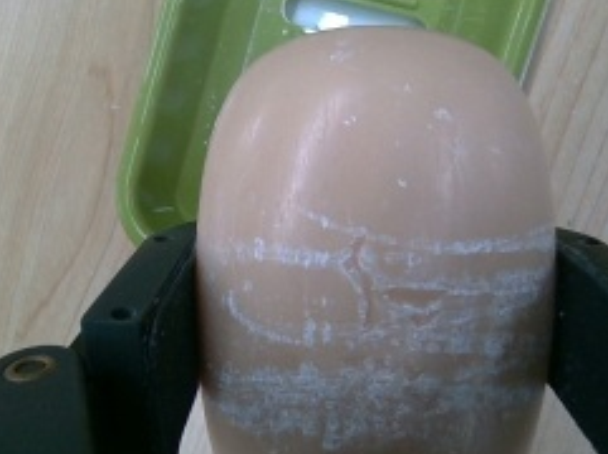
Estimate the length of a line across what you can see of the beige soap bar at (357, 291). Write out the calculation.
Physical size ≈ 4.7 cm
Endpoints: (200, 291), (551, 291)
Size in pixels = 551 − 200 = 351 px
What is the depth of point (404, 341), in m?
0.07
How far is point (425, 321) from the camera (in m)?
0.07
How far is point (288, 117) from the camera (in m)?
0.07
